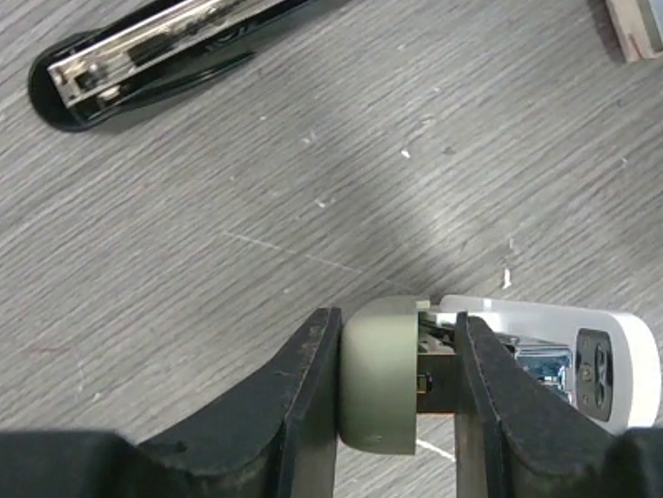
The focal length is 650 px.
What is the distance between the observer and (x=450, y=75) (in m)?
0.226

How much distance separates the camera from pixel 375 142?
9.02 inches

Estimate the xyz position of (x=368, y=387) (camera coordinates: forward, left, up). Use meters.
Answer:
(0.126, -0.007, -0.027)

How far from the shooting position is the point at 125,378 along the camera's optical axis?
0.790 feet

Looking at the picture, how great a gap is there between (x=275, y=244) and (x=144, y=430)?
0.272 feet

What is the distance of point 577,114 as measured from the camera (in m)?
0.225

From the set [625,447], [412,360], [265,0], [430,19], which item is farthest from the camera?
[430,19]

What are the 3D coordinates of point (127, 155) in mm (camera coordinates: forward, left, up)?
(233, 69, 32)

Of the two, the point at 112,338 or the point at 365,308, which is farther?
the point at 112,338

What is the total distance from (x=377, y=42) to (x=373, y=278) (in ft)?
0.271

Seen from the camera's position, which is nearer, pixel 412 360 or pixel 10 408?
pixel 412 360

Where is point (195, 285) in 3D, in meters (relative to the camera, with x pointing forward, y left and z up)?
(0.237, 0.047, -0.013)

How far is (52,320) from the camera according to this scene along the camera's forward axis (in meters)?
0.240

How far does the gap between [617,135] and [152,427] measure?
7.77 inches

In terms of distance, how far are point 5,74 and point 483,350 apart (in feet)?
0.644

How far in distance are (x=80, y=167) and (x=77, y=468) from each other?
0.707ft

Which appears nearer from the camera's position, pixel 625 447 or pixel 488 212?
pixel 625 447

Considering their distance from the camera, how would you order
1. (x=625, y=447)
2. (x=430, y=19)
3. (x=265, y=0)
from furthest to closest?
(x=430, y=19) > (x=265, y=0) > (x=625, y=447)

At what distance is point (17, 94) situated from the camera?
233 mm

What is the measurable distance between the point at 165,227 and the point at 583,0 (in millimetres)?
167

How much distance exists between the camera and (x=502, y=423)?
8.1cm

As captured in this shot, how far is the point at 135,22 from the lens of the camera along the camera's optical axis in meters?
0.204

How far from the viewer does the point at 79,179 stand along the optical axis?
23.5cm
